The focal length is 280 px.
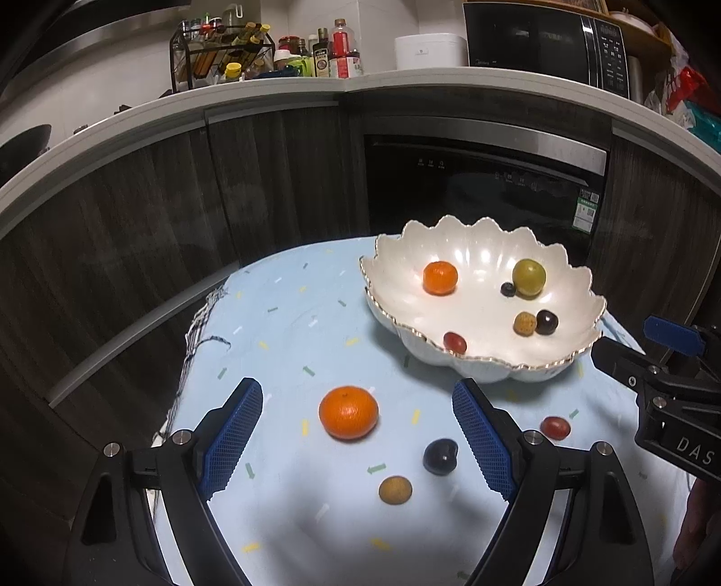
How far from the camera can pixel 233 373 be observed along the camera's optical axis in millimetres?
268

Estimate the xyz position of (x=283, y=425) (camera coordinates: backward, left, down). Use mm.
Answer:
(-223, 63, 103)

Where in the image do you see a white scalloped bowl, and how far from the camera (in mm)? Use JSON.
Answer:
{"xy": [450, 356], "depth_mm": 202}

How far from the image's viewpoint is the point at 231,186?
489 millimetres

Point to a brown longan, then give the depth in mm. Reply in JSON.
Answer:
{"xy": [394, 490], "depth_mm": 159}

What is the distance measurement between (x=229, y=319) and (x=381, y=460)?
0.840ft

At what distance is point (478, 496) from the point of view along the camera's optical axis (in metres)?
0.157

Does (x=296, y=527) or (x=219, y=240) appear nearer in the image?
(x=296, y=527)

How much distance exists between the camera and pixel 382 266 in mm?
334

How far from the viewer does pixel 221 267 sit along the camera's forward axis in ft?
1.810

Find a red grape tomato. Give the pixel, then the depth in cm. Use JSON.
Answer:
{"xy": [555, 427], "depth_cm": 17.6}

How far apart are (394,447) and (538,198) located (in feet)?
1.732

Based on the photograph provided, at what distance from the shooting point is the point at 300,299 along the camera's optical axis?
36.4 centimetres

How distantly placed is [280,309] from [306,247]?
0.181 m

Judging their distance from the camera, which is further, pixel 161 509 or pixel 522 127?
pixel 522 127

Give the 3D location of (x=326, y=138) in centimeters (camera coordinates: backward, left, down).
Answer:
(-60.5, 7.3, -43.1)

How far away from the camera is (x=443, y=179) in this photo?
56.8 cm

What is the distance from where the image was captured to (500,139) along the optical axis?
0.419 metres

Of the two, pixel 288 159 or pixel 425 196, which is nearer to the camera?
pixel 288 159

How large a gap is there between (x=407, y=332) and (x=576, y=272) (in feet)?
0.837

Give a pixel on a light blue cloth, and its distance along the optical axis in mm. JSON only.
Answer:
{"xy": [289, 316], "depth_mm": 339}

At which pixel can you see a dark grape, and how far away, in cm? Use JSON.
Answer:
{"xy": [440, 456], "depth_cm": 17.3}
